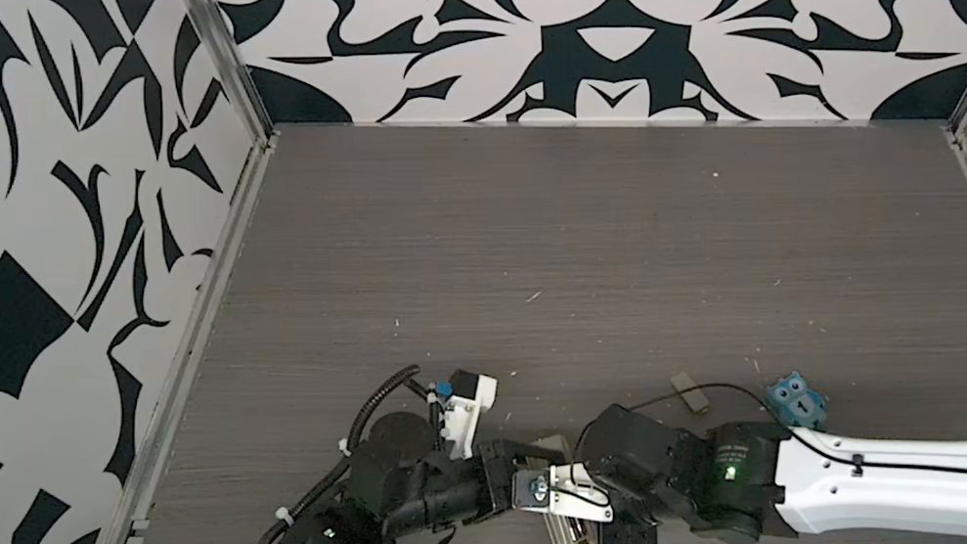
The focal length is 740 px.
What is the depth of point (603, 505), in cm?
64.4
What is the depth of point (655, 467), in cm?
57.6
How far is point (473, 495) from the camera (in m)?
0.712
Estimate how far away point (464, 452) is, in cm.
73.0
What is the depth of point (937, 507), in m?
0.475
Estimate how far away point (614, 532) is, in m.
0.671
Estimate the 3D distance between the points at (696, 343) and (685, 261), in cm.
12.7
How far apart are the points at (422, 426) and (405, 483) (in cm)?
5.0
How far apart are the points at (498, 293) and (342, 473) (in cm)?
41.5
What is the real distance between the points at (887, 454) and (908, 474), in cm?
2.1
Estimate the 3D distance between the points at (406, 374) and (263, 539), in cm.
17.5
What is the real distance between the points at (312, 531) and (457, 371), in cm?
20.5
